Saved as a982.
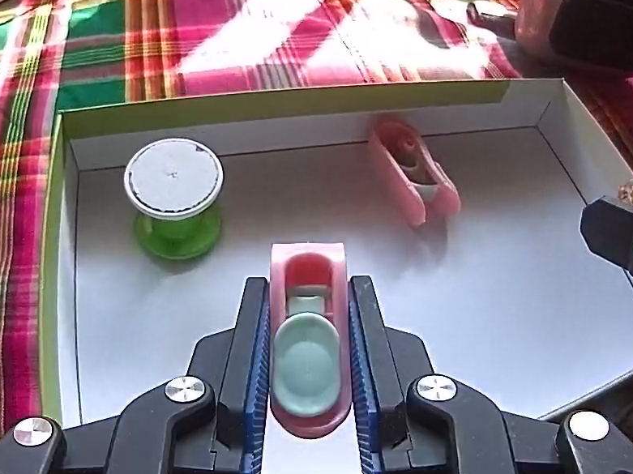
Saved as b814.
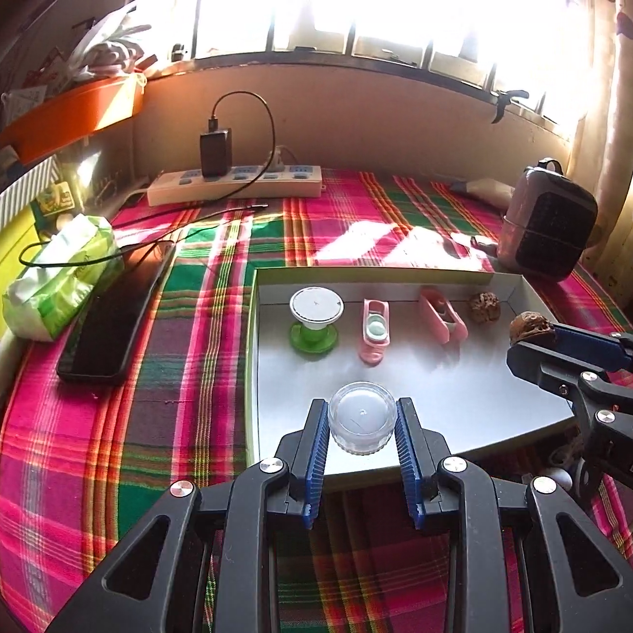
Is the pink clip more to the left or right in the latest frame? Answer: right
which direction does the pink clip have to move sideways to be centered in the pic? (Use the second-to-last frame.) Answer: left
